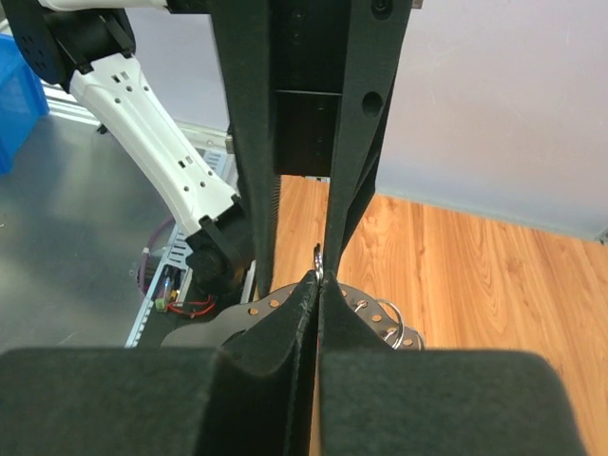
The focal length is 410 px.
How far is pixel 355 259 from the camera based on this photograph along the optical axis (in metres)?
0.642

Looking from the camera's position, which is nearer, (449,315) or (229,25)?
(229,25)

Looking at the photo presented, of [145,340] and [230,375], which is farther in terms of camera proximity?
[145,340]

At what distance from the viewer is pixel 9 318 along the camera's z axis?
0.497 m

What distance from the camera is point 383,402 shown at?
3.0 cm

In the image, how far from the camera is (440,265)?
2.181 feet

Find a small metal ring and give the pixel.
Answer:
[317, 259]

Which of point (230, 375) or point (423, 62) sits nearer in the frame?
point (230, 375)

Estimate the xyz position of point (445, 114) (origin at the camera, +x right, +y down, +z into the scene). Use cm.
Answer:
(24.0, -19.3, 67.5)

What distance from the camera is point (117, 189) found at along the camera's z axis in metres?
0.640

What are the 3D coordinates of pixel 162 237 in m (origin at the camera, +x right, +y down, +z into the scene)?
(-0.201, 0.014, 0.603)

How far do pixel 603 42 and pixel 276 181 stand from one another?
637 mm

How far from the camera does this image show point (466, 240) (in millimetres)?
711

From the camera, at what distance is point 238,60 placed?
0.481 feet

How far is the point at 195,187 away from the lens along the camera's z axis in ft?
1.473

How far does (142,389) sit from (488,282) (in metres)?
0.709

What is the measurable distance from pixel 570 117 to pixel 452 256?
0.305 metres

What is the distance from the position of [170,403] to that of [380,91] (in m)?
0.138
